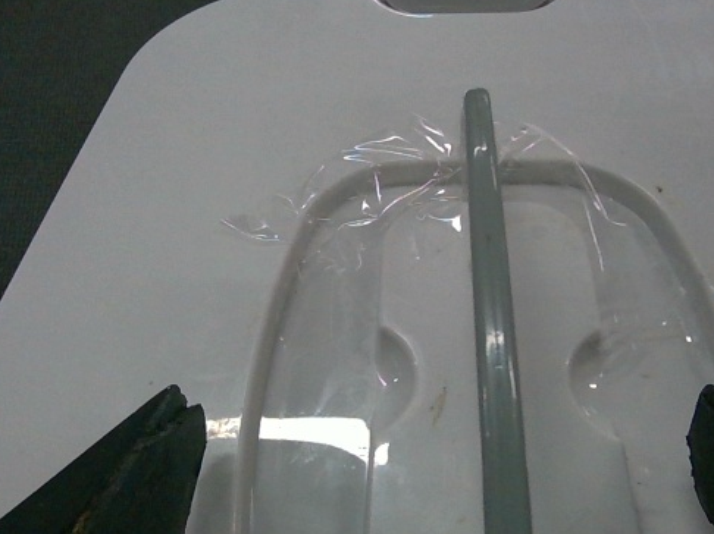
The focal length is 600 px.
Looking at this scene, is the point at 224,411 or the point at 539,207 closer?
the point at 224,411

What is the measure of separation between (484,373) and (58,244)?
112mm

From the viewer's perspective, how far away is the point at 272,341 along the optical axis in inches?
5.20

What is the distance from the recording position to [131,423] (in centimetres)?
8.8

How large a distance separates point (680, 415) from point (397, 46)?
0.14m

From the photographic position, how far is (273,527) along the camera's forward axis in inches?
4.21

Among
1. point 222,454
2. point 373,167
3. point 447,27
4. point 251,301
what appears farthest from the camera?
point 447,27

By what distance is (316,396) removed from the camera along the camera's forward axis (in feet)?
0.41

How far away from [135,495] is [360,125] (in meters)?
0.12

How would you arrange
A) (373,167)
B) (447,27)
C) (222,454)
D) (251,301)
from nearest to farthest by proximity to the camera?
(222,454)
(251,301)
(373,167)
(447,27)

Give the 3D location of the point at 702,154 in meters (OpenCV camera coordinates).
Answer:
(0.092, -0.030, 0.153)

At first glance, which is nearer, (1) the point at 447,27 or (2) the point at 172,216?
(2) the point at 172,216

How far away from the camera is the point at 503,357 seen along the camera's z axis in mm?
120

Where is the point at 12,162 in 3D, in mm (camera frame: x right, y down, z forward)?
(-112, -34, 198)

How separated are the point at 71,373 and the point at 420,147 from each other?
102 millimetres

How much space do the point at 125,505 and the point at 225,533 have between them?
1.50 inches

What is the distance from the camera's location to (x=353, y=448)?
0.12 m

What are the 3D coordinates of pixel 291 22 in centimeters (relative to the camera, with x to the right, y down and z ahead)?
(-2.3, -8.5, 20.8)

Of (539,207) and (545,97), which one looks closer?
(539,207)

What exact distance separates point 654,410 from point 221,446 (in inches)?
3.38

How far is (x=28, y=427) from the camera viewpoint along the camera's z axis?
4.89 inches

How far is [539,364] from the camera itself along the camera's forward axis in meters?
0.12

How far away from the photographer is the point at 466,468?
0.354 feet
